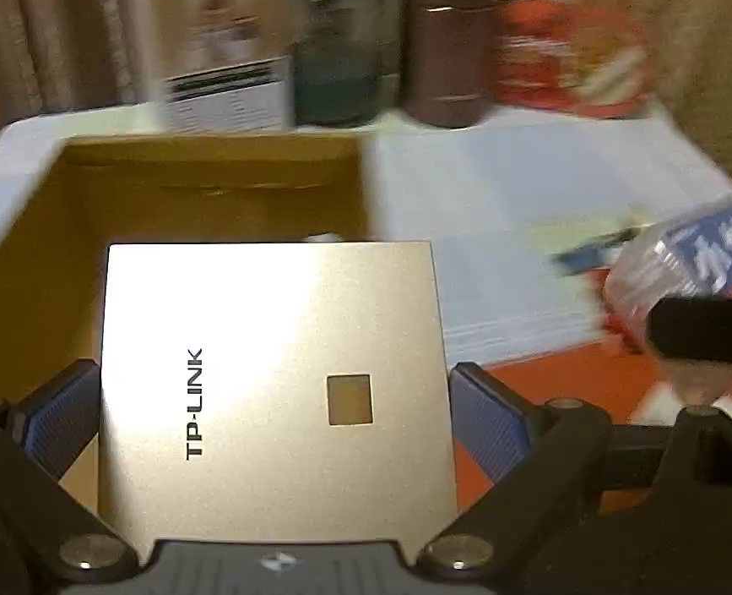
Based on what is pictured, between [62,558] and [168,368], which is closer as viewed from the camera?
[62,558]

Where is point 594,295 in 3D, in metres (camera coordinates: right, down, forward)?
(0.185, 0.002, 0.486)

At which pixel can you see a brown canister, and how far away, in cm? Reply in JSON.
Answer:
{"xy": [447, 32], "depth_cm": 60.1}

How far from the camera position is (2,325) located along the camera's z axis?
12.18 inches

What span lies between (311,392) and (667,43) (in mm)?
841

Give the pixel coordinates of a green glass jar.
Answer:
(338,53)

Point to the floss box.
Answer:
[701,260]

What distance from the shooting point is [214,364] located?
13.4 cm

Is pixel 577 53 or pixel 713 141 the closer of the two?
pixel 577 53

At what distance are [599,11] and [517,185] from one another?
0.25m

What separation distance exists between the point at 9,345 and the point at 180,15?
0.34 meters

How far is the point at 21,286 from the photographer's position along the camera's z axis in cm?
33.4

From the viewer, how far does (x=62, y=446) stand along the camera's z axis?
0.11 metres

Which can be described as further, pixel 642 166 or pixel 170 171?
pixel 642 166

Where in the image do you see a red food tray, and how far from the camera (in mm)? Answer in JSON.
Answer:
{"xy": [574, 57], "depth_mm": 668}

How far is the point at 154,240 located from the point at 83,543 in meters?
0.41

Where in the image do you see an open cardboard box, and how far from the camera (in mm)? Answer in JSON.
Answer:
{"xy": [203, 180], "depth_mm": 412}

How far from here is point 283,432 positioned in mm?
128

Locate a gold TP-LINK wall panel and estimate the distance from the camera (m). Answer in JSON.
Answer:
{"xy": [270, 391], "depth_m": 0.131}

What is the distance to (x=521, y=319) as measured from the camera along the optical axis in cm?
46.5

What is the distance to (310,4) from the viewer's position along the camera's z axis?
563 millimetres

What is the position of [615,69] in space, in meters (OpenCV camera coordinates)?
(0.301, -0.255, 0.666)

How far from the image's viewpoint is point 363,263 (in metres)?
0.15
